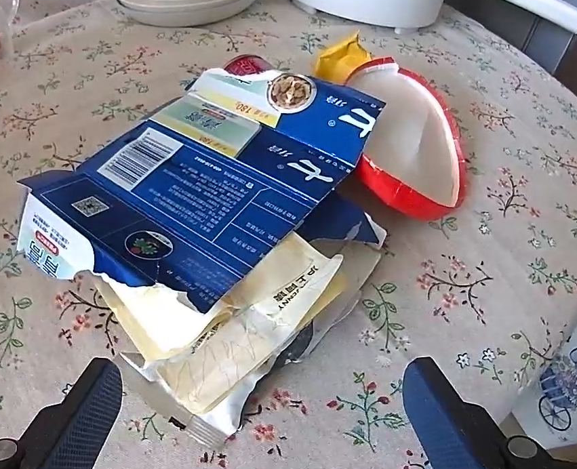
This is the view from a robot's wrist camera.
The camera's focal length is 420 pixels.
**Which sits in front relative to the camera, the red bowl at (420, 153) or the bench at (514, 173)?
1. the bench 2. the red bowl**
2. the red bowl

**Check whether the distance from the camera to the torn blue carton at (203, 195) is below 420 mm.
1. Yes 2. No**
1. Yes

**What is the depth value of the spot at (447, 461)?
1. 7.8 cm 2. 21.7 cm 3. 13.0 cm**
1. 7.8 cm

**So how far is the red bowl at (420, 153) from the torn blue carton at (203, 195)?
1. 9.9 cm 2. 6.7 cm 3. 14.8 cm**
3. 14.8 cm

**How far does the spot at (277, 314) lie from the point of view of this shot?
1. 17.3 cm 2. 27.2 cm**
1. 17.3 cm

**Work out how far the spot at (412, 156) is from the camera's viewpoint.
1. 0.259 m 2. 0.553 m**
1. 0.259 m

